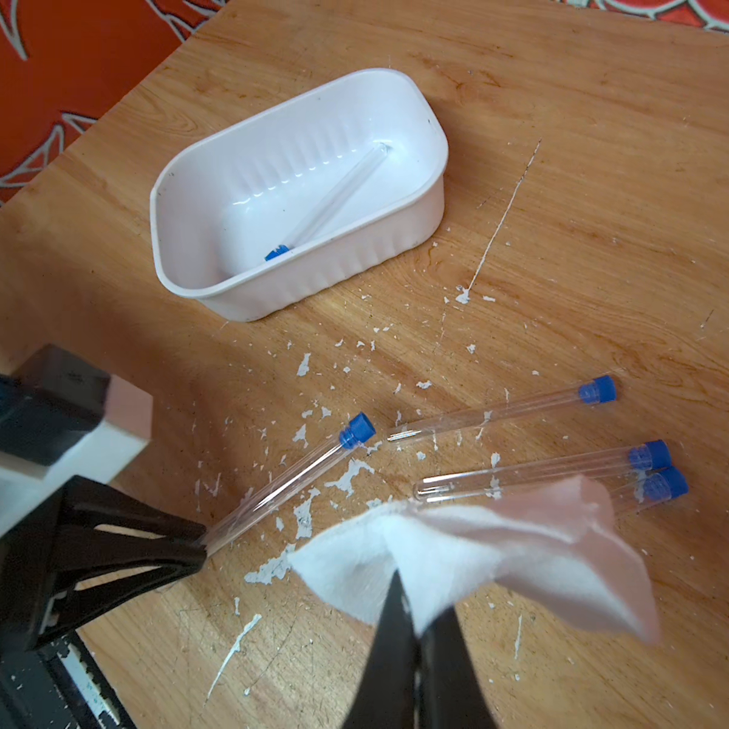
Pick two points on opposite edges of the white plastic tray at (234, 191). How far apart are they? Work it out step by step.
True size ≈ 17.1 cm
Edge pixels: (259, 114), (336, 282)
Size in the image = √((336 - 259)² + (282 - 114)²) = 185 px
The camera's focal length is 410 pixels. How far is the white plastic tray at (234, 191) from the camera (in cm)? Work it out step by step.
Depth = focal length · true size / size in the image = 410 · 17.1 / 185 = 37.9 cm
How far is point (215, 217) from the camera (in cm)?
40.5
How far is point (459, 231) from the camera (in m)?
0.364
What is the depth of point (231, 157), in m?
0.391
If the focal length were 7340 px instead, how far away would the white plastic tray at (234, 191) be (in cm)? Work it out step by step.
Depth = focal length · true size / size in the image = 7340 · 17.1 / 185 = 678.5 cm
